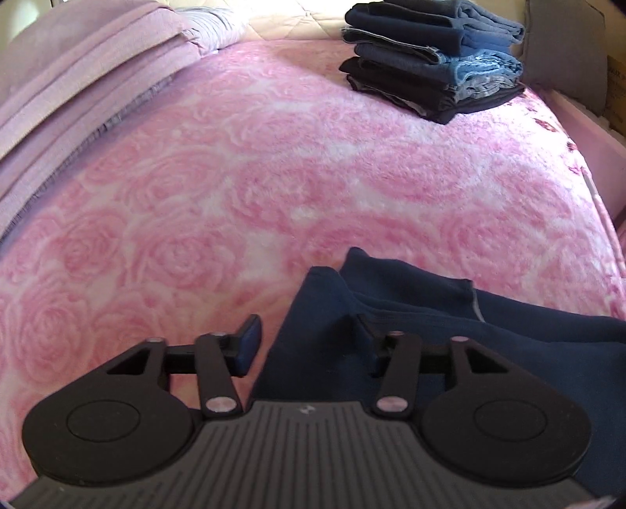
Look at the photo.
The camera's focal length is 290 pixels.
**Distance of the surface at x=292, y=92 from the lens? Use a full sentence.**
Along the camera's viewing axis, the surface at x=292, y=92 is 439 millimeters out.

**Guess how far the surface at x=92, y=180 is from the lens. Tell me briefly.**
The surface at x=92, y=180 sits 344 millimeters from the camera.

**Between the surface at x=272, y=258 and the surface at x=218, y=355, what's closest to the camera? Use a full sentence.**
Between the surface at x=272, y=258 and the surface at x=218, y=355, the one that comes first in depth is the surface at x=218, y=355.

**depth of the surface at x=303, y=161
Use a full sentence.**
In camera coordinates, the surface at x=303, y=161 has a depth of 317 millimeters.

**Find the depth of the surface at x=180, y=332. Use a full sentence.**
The image puts the surface at x=180, y=332 at a depth of 206 millimeters.

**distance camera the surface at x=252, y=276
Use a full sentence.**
Looking through the camera, the surface at x=252, y=276 is about 233 millimeters away.

